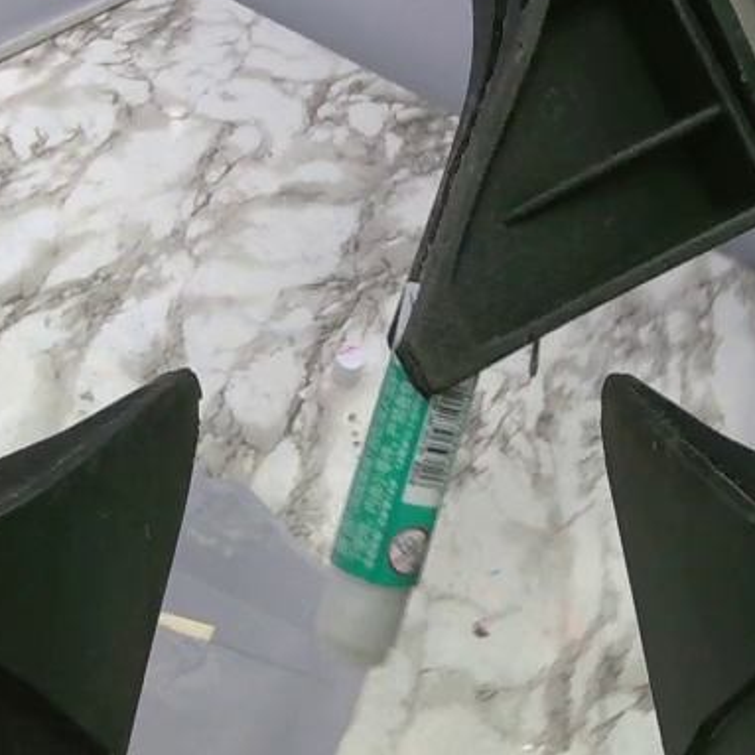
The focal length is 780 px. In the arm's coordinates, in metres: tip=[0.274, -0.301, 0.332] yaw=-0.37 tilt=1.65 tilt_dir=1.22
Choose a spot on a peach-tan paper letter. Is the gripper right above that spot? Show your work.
Peach-tan paper letter: at (186, 625)
Spot straight below the gripper: (392, 410)
Gap right in the image: about -0.051 m
Gap up in the image: about 0.068 m, after correcting for the viewing angle (in raw pixels, the point is below the landing spot)
Image right, in the arm's axes = (cos(yaw), sin(yaw)) = (cos(-0.37), sin(-0.37)) = (0.932, -0.362)
Image up, in the arm's axes = (-sin(yaw), cos(yaw)) = (0.362, 0.932)
Move = gap right * image right + gap up * image up = -0.051 * (0.932, -0.362) + 0.068 * (0.362, 0.932) = (-0.023, 0.082) m
Target = tip + move = (0.274, -0.301) + (-0.023, 0.082) = (0.251, -0.219) m
Length of the move = sqrt((-0.023)^2 + 0.082^2) = 0.085 m
Lined up (within 0.02 m)? 0.085 >= 0.02, so no
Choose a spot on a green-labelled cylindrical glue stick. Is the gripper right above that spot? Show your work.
Green-labelled cylindrical glue stick: at (389, 491)
Spot straight below the gripper: (392, 410)
Gap right in the image: about 0.002 m
Gap up in the image: about -0.012 m
Image right, in the arm's axes = (cos(yaw), sin(yaw)) = (cos(-0.37), sin(-0.37)) = (0.932, -0.362)
Image up, in the arm's axes = (-sin(yaw), cos(yaw)) = (0.362, 0.932)
Move = gap right * image right + gap up * image up = 0.002 * (0.932, -0.362) + (-0.012) * (0.362, 0.932) = (-0.002, -0.012) m
Target = tip + move = (0.274, -0.301) + (-0.002, -0.012) = (0.272, -0.313) m
Length of the move = sqrt((-0.002)^2 + (-0.012)^2) = 0.012 m
Lined up (within 0.02 m)? 0.012 < 0.02, so yes
